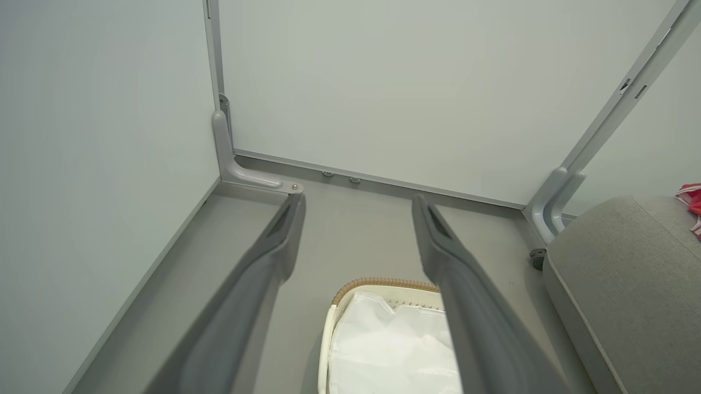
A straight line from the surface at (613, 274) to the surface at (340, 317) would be 52.5 centimeters long.
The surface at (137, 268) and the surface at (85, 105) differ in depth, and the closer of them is the surface at (85, 105).
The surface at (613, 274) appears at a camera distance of 47.8 centimeters.
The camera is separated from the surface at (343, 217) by 78.4 centimeters.
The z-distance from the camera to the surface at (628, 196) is 52.6 centimeters.
